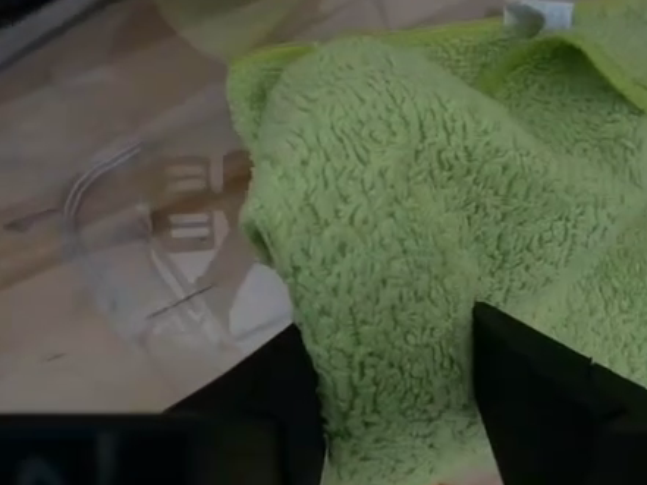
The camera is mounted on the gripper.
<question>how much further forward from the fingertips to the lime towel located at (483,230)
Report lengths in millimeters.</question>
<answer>9 millimeters</answer>
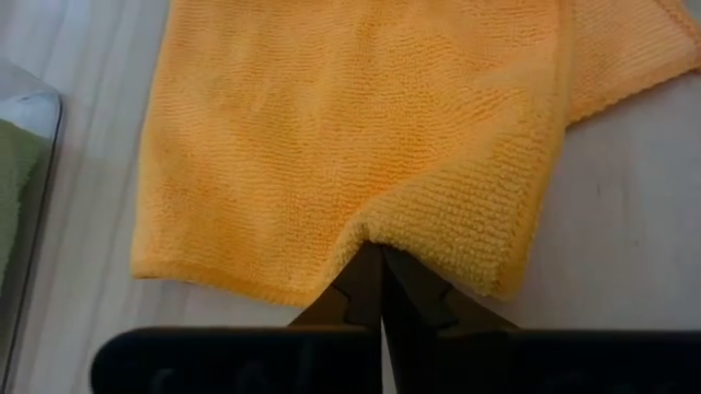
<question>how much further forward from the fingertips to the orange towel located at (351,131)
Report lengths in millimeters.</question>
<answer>39 millimeters</answer>
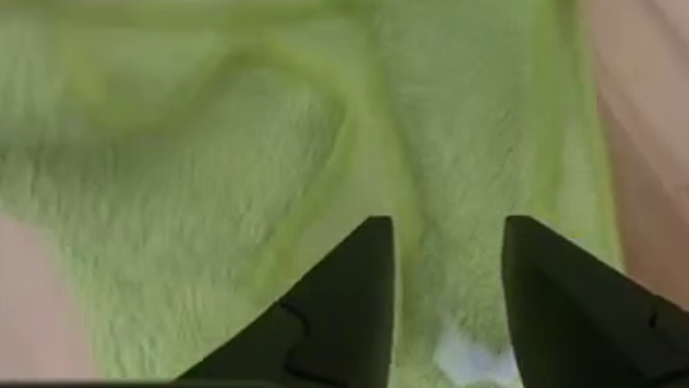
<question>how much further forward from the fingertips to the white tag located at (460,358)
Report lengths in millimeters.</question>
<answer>46 millimeters</answer>
